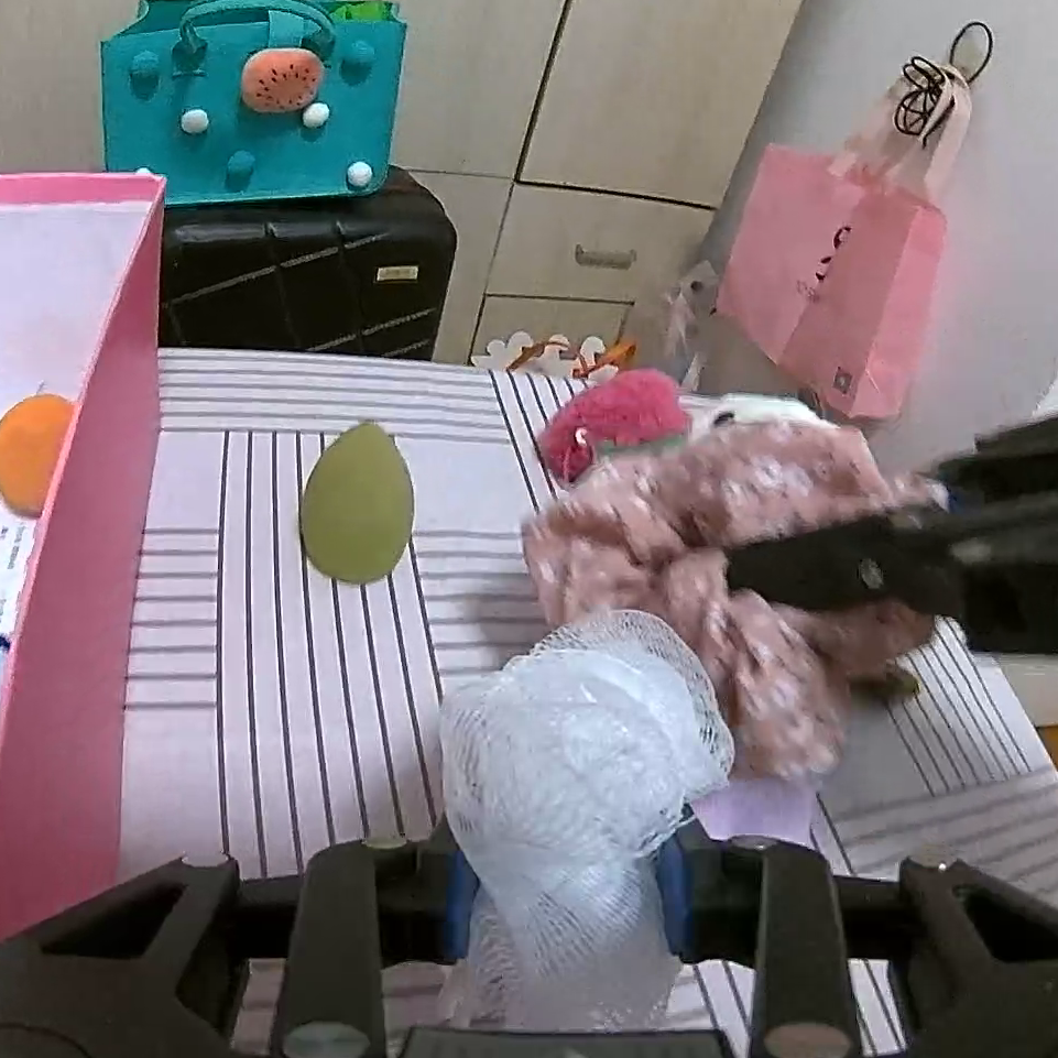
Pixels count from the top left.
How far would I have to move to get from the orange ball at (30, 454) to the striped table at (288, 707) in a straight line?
0.127 meters
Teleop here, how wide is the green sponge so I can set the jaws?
0.038 meters
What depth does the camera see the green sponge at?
0.258 meters
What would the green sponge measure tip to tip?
0.054 meters
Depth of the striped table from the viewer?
0.236 meters
